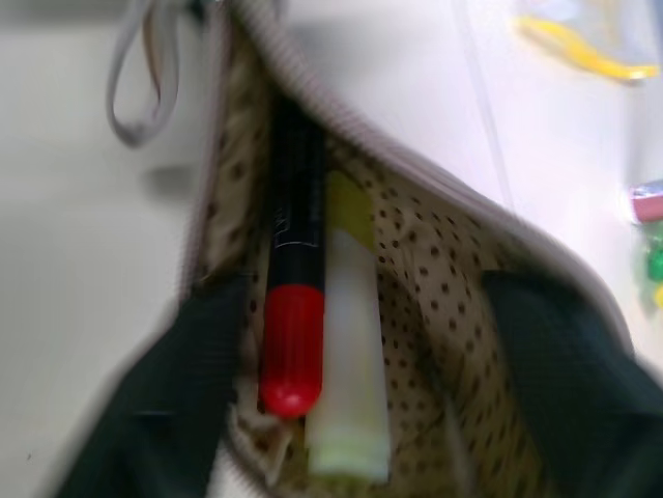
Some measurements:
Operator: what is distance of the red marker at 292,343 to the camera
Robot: 9.6 cm
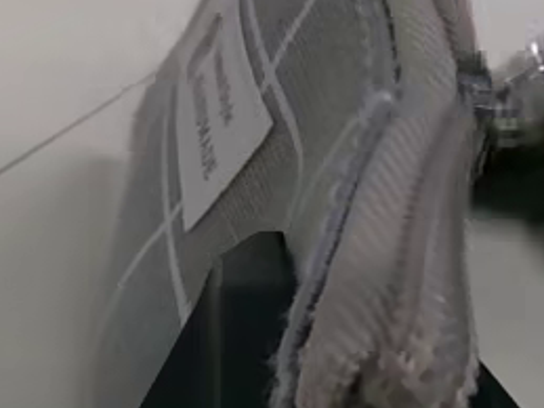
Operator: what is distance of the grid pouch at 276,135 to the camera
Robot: 11.9 cm
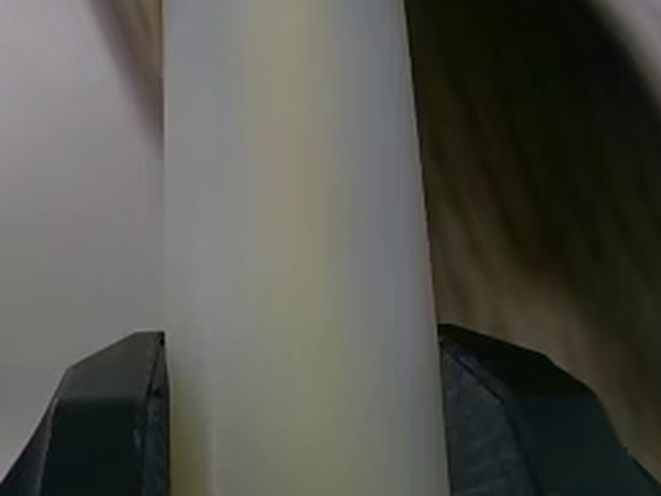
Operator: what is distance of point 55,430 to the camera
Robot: 7.1 cm
